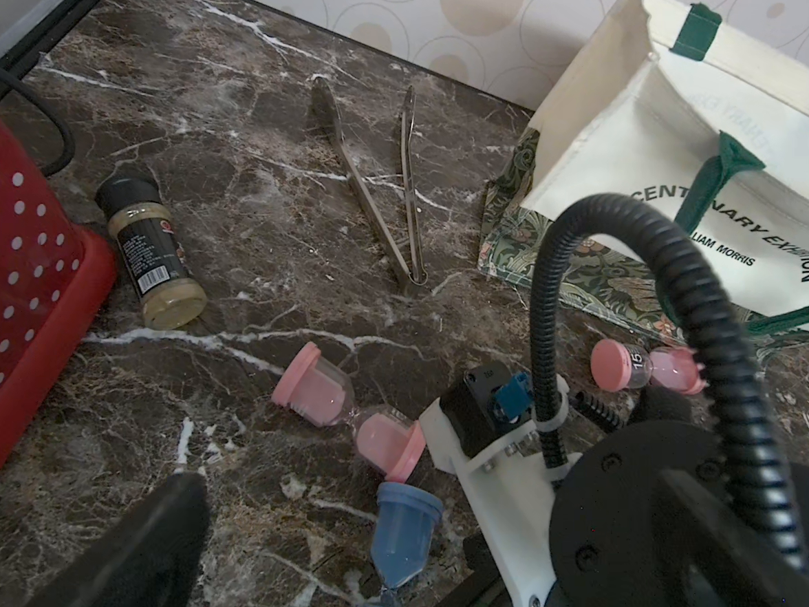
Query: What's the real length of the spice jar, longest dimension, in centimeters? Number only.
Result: 11.3
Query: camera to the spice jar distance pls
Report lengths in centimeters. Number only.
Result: 31.4
